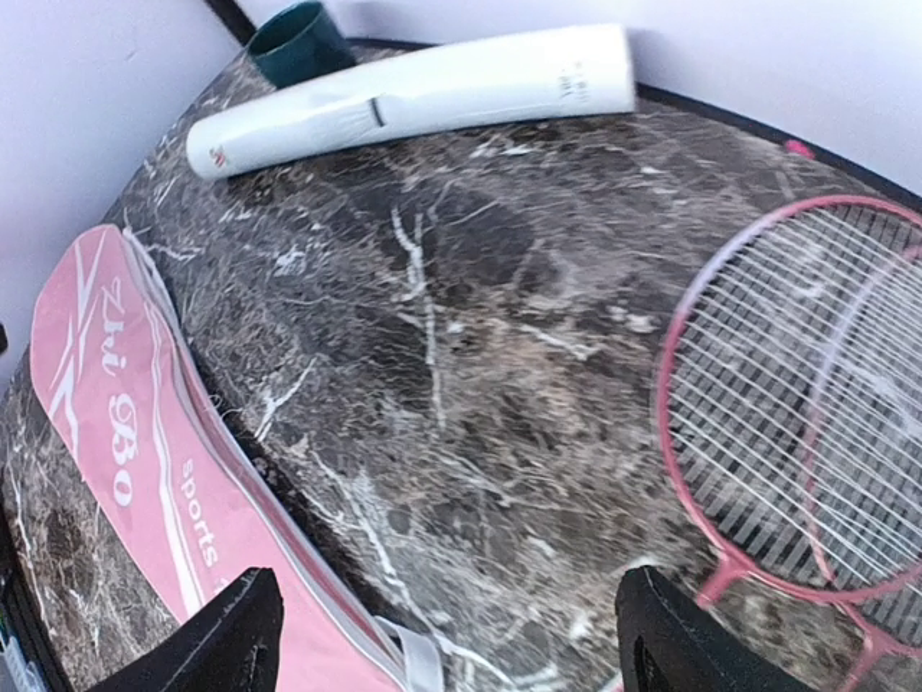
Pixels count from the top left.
After rotating this photo by 360 degrees, is the white tube to the left or right of the green mug?

Right

Suppose a coordinate system puts the white tube at a lower x than the green mug. Toward which image side, right or left, does x increase?

Left

Suppose I mirror this picture across its vertical axis. Would the pink bag seen at 188,503 then appear on the left or right?

Right

Pulling the pink bag seen at 188,503 to centre it in the picture: is the trailing edge its left or right side?

Left

